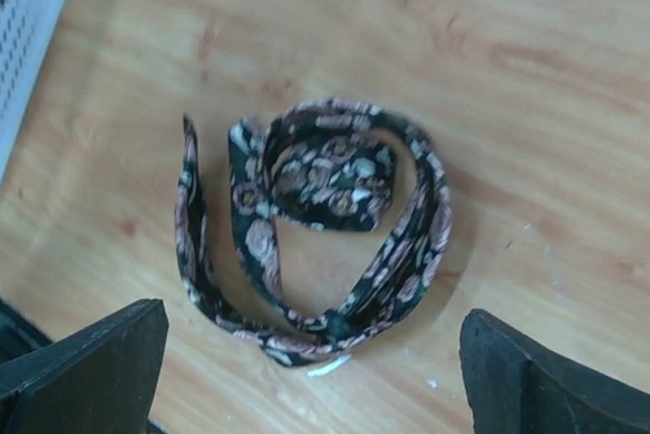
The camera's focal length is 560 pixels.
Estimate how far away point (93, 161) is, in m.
0.488
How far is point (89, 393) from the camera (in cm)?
10.4
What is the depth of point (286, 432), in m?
0.389
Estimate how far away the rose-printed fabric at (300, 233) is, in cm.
39.4
